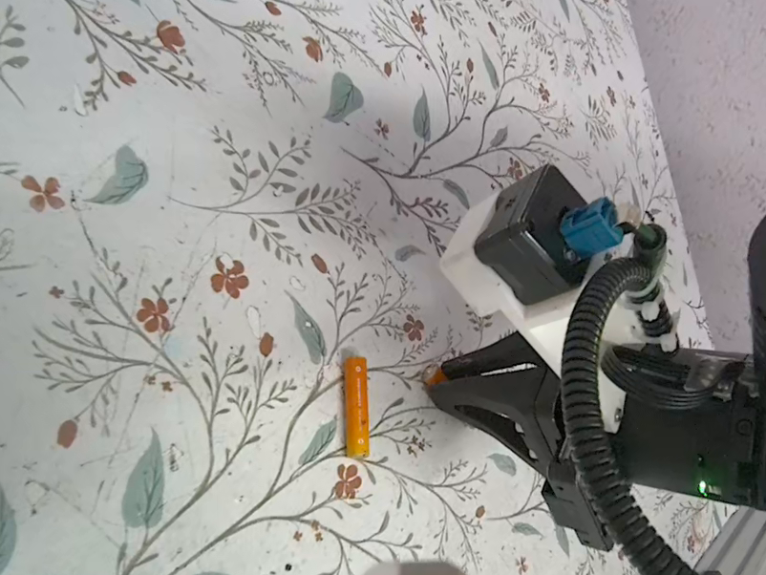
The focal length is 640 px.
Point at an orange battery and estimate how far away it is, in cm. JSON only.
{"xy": [352, 363], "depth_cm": 29.3}
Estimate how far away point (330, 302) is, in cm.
29.9
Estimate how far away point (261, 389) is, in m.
0.263
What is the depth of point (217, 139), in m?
0.268
